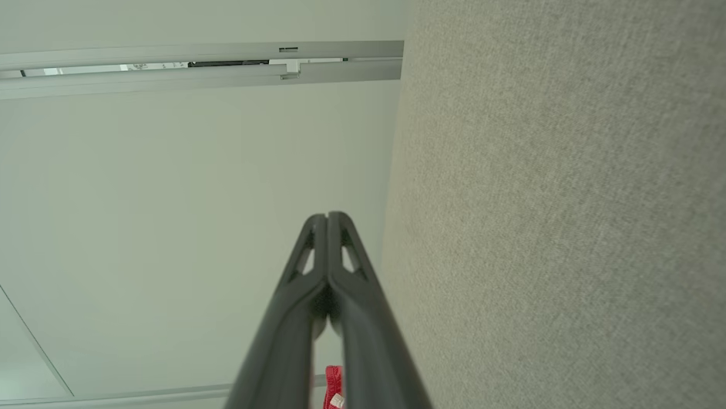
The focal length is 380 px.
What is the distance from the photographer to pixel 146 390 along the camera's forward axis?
1.119 metres

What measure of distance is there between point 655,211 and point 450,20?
0.198 meters

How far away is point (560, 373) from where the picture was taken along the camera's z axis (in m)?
0.203

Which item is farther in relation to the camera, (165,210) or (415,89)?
(165,210)

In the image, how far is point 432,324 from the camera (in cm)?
35.2

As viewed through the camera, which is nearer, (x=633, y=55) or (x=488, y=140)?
(x=633, y=55)

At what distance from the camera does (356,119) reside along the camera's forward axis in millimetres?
793

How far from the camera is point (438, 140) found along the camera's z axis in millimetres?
316

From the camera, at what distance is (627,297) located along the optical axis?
0.164 meters

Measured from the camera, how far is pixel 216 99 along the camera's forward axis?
71.0cm

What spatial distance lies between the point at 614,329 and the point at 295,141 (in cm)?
69.2

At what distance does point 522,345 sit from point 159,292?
0.941m

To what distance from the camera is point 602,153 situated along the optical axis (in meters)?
0.167

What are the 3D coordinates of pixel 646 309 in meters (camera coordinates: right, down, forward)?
(0.107, 0.040, 0.157)

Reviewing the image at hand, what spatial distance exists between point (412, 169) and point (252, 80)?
0.459 m

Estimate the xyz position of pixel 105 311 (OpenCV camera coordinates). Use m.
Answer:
(-0.674, 0.283, 0.925)
